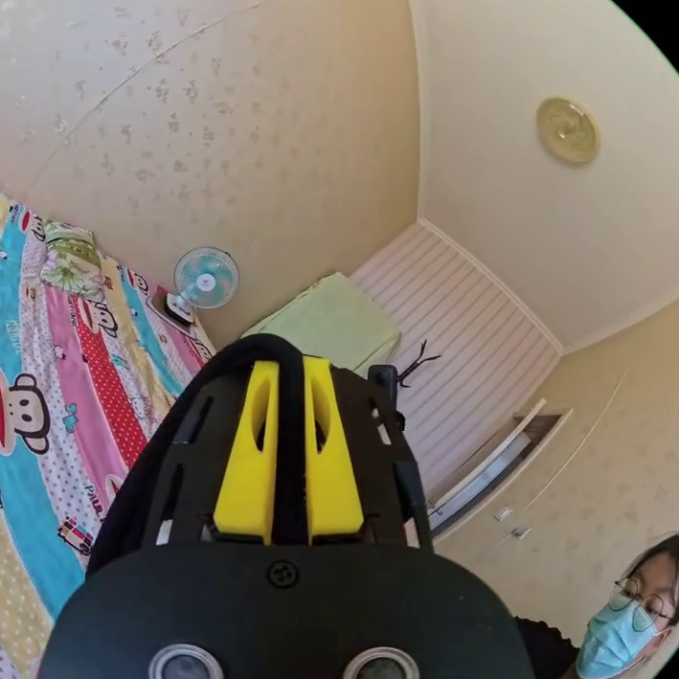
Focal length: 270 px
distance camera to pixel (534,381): 109.0 inches
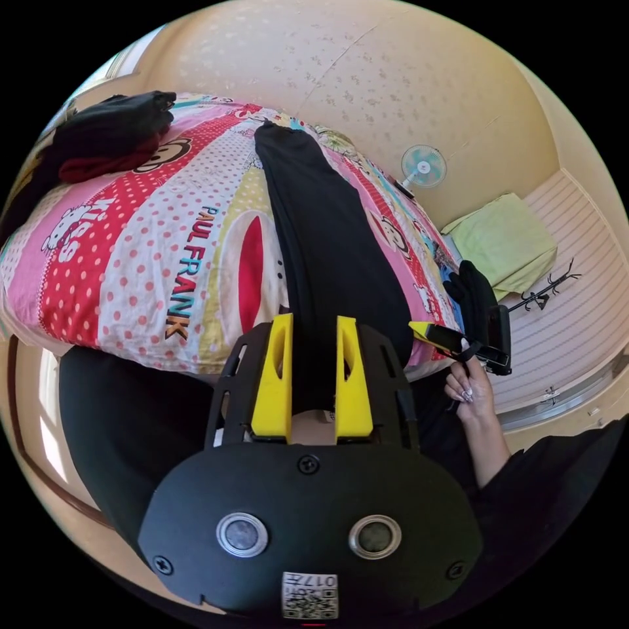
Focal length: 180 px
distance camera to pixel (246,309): 8.5 inches
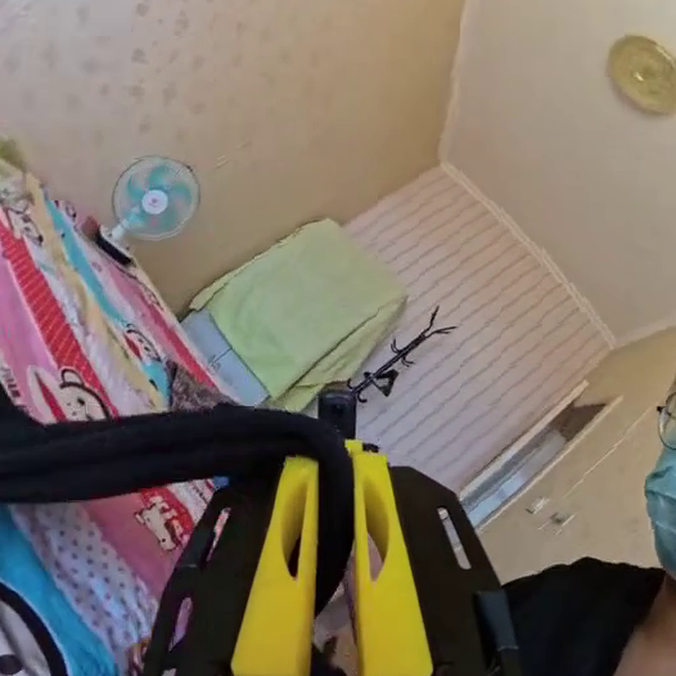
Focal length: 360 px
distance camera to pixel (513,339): 123.7 inches
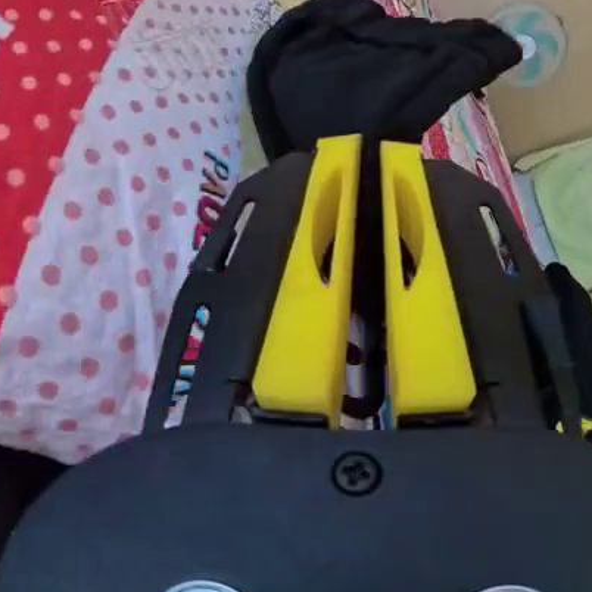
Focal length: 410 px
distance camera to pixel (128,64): 10.7 inches
